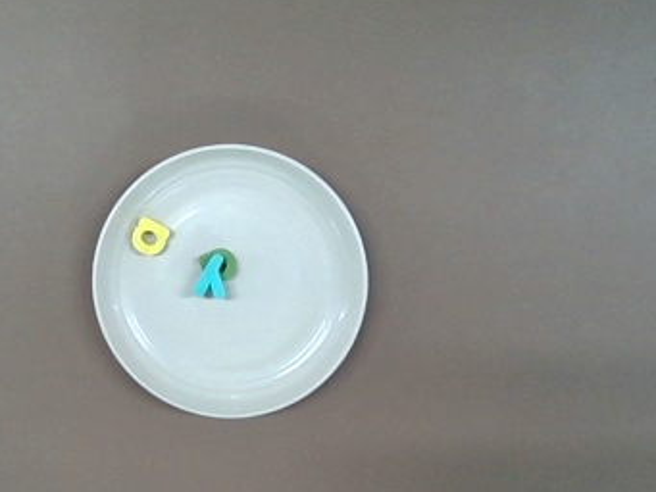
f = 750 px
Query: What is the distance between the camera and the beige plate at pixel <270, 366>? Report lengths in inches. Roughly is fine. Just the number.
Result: 22
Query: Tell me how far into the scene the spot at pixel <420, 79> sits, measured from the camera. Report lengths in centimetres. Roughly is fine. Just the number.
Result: 56
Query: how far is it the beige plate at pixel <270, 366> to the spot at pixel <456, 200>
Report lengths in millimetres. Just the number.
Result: 184
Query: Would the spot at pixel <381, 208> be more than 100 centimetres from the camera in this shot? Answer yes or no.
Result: no
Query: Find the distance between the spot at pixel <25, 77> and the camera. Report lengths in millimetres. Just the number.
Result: 530
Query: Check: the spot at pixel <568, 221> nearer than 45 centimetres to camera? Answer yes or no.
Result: no
